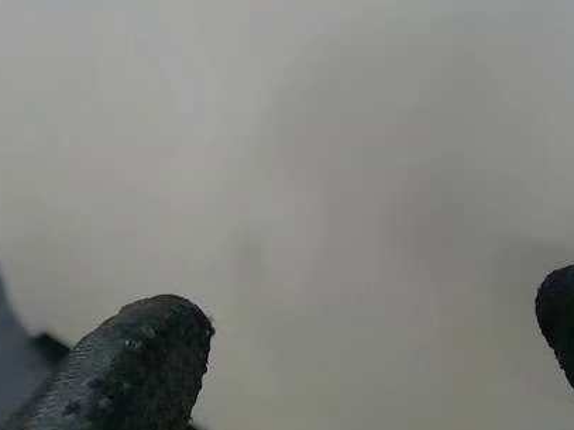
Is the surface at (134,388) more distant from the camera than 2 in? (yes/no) yes
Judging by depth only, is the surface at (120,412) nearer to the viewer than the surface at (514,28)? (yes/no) yes
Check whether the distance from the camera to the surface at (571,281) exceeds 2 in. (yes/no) yes
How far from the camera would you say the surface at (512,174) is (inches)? In camera coordinates, the surface at (512,174) has a depth of 3.8 in.
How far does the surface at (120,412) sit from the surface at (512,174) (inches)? A string stretched from the surface at (512,174) to the surface at (120,412) would measure 2.8 in.
